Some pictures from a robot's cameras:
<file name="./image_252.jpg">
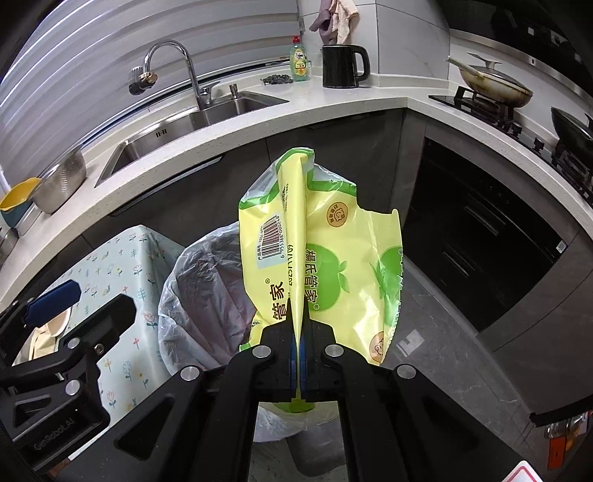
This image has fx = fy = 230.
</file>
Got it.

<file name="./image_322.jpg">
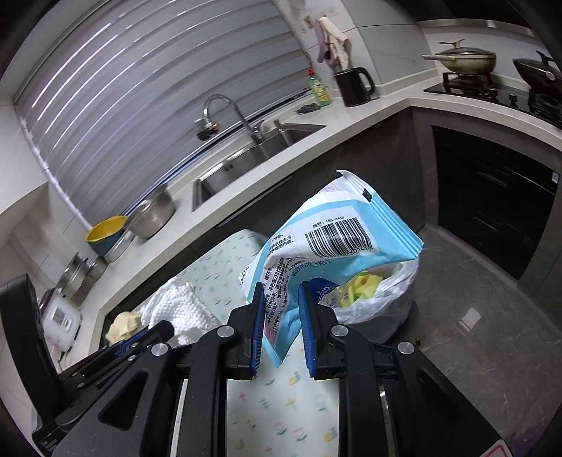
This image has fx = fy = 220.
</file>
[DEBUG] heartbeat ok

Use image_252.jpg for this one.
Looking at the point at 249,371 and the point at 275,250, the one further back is the point at 275,250.
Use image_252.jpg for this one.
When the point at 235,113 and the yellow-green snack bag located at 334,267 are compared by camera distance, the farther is the point at 235,113.
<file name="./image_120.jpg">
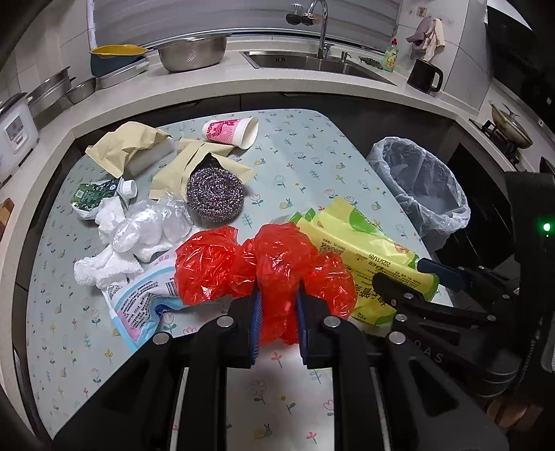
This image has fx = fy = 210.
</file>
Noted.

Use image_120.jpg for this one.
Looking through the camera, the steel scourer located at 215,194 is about 9.6 inches away.
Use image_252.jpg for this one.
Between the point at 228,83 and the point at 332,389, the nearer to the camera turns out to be the point at 332,389.
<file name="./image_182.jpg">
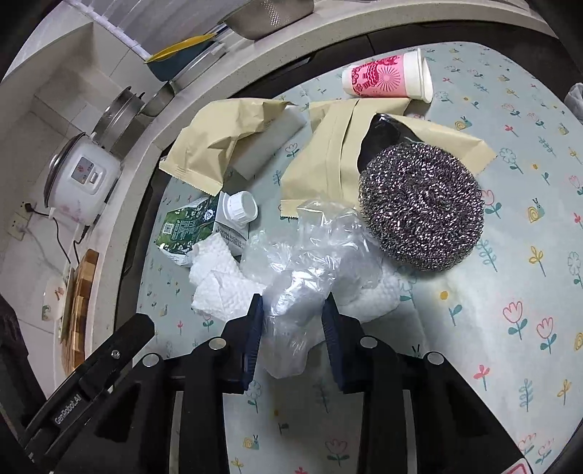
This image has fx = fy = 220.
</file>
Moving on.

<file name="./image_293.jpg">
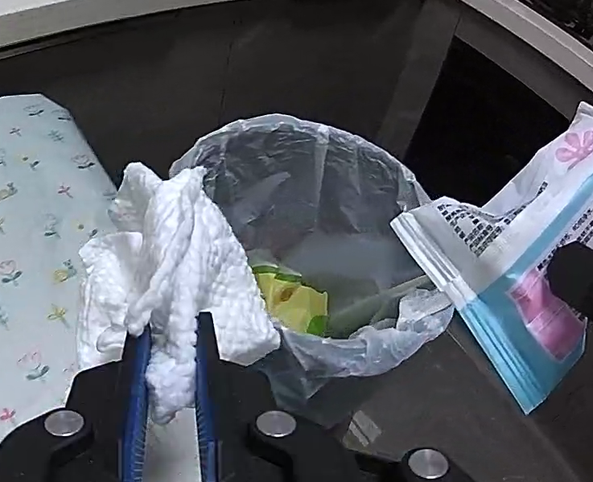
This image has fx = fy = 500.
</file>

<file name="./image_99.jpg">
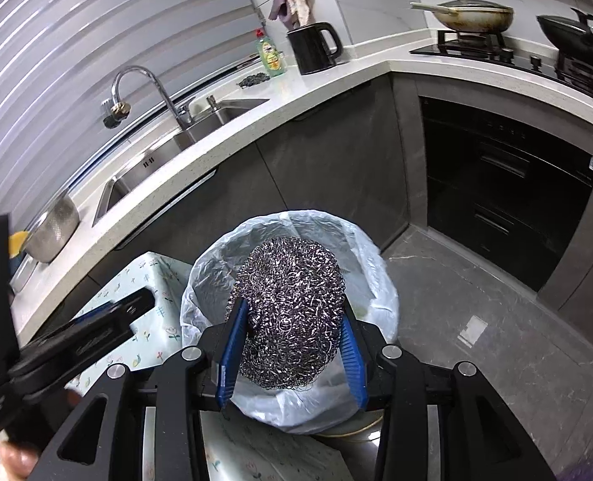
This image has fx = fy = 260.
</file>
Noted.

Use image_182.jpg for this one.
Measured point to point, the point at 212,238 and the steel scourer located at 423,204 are 5.7 inches apart.
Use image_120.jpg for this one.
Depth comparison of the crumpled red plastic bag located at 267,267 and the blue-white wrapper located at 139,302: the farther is the blue-white wrapper.
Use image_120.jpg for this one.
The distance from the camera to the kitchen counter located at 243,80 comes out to 17.2 inches.
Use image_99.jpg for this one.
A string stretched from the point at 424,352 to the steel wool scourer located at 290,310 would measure 35.6 inches.
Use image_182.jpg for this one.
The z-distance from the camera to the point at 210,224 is 6.8 inches.
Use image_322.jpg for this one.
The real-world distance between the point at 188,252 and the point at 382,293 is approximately 22.8 inches.
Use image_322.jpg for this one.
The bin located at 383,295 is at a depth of 10.8 inches.
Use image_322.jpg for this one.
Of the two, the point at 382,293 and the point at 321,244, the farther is the point at 382,293.
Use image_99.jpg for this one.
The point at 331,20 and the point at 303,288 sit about 37.4 inches from each other.
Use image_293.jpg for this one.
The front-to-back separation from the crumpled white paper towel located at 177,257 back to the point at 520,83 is 30.3 inches.
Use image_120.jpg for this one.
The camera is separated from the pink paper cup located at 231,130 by 12.7 inches.
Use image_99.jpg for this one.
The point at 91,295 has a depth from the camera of 18.6 inches.
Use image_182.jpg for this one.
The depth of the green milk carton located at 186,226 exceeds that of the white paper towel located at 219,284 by 3.4 inches.
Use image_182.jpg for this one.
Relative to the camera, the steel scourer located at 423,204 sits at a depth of 3.8 inches.
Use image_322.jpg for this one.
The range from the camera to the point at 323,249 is 4.2 inches.
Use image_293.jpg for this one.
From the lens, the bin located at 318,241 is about 22.8 inches away.
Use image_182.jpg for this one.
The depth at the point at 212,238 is 6.6 inches.
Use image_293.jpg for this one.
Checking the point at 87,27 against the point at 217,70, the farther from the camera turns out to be the point at 217,70.
